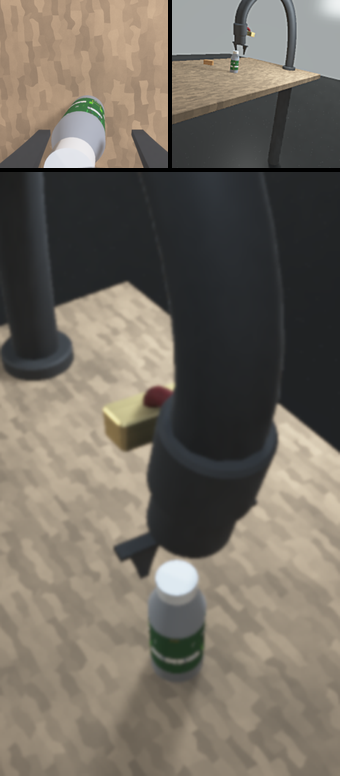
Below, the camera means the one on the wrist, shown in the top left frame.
Find the distance between the bottle at pixel (78,135) and the camera.
[A] 6.7 cm
[B] 10.6 cm
[C] 26.3 cm
[D] 16.7 cm
Answer:
B
Does the gap between the lens and the point at (24,133) exceed 36 cm?
[A] No
[B] Yes
Answer:
A
Judge whether the point at (33,12) lies more than 30 cm away from the camera.
[A] No
[B] Yes
Answer:
A
What's the depth to the point at (33,28)?
[A] 9.9 cm
[B] 28.1 cm
[C] 19.8 cm
[D] 14.0 cm
Answer:
C
